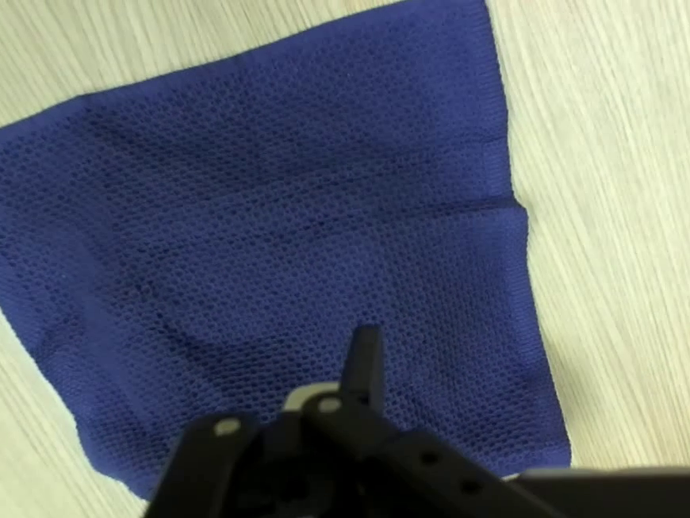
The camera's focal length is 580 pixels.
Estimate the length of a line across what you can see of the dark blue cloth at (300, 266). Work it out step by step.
Real size ~ 33.1 cm
Endpoints: (9, 320), (526, 225)
Size in the image = sqrt((526 - 9)**2 + (320 - 225)**2) = 526 px
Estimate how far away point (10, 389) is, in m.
0.39
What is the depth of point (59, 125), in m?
0.33
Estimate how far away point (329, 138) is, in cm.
32.0
